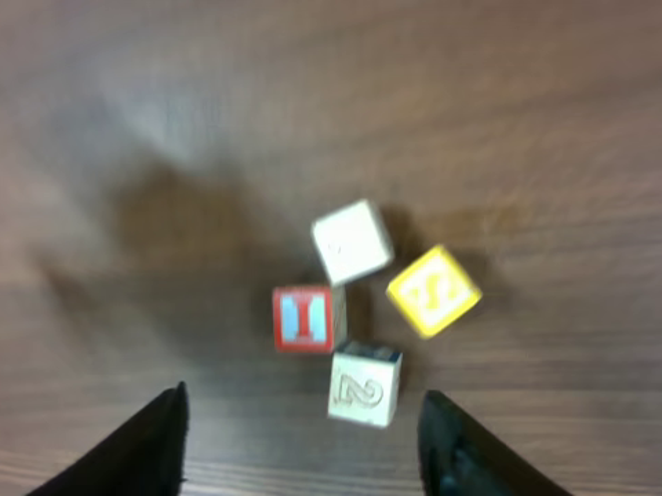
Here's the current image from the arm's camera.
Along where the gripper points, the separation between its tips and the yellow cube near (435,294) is 10 cm.
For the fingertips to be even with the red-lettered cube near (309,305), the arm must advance 11 cm.
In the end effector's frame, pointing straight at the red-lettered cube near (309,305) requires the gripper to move down.
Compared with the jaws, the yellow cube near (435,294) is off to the right.
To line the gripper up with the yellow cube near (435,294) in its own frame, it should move 6 cm to the right and 3 cm down.
